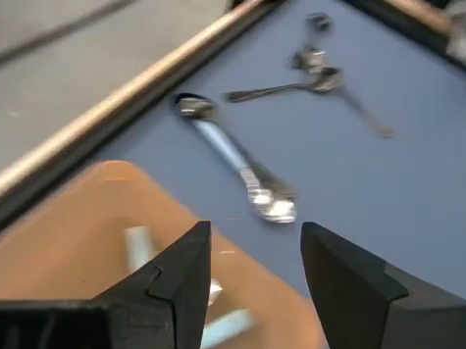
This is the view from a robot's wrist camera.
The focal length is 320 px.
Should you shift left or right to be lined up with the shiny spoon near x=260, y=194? Right!
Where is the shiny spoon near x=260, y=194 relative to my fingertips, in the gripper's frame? Right: 0.020 m, down: 0.065 m, forward: 0.192 m
